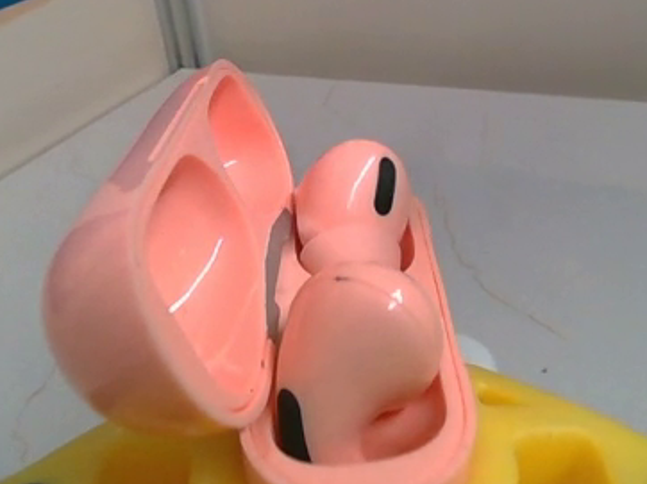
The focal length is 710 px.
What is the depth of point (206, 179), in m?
0.073
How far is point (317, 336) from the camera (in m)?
0.062
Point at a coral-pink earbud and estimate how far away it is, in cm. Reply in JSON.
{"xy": [352, 199], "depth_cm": 8.4}
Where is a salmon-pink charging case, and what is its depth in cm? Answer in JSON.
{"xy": [217, 177], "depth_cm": 7.5}
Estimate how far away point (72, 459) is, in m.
0.067
